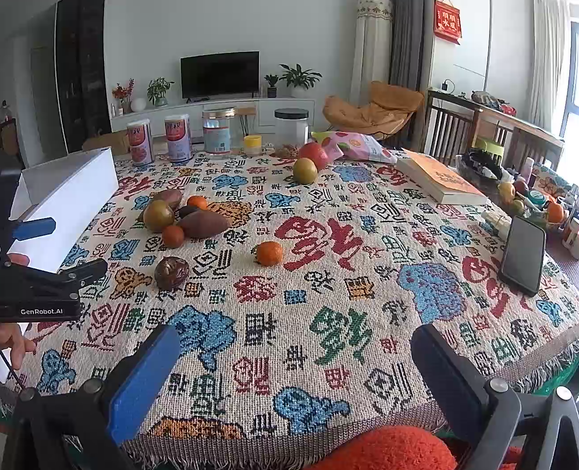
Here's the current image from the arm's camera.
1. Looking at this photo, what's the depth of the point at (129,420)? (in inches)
Somewhere near 2.3 in.
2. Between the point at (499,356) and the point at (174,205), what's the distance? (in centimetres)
Around 50.0 cm.
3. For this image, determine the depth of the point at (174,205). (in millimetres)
Roughly 422 mm from the viewpoint.
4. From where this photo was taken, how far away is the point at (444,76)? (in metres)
Depth: 1.964 m.
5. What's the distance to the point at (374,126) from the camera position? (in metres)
Estimated at 1.855 m.
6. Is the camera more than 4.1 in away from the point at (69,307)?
Yes
